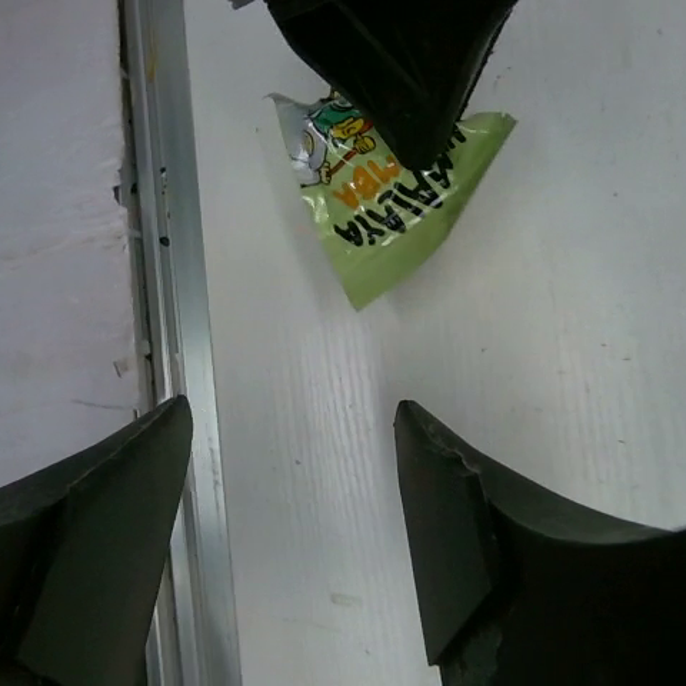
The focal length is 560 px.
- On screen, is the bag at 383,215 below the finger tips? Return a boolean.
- False.
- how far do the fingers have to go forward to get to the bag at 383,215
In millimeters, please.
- About 99 millimeters along the axis.
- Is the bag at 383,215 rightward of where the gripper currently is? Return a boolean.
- true
